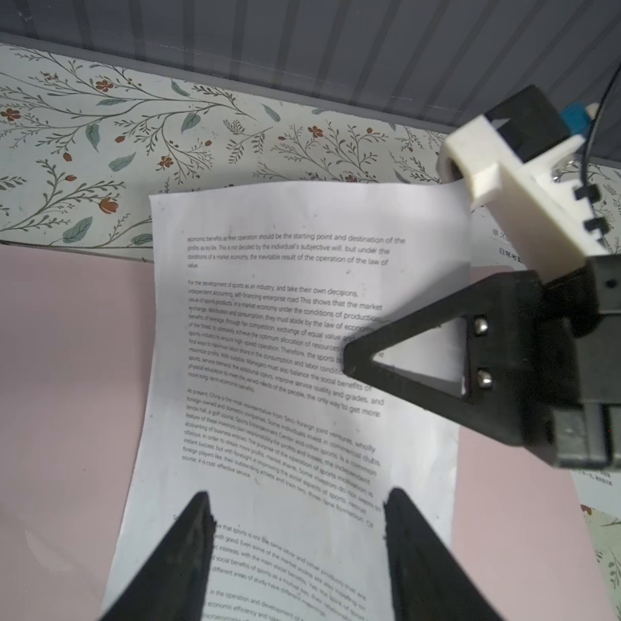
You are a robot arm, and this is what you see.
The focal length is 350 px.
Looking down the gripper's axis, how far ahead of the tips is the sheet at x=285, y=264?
5 inches forward.
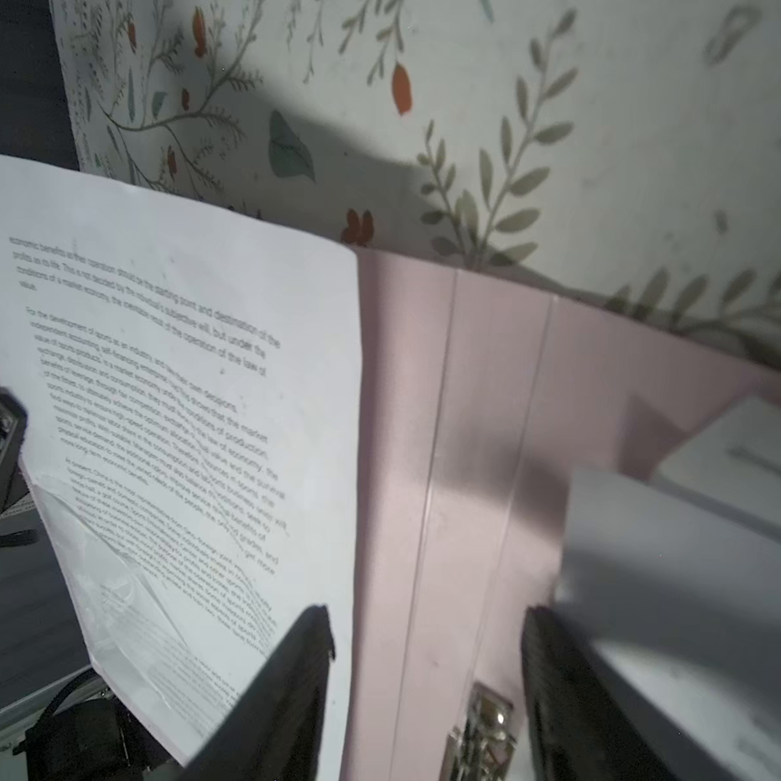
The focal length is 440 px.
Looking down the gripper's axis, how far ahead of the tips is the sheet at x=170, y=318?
3 inches forward.
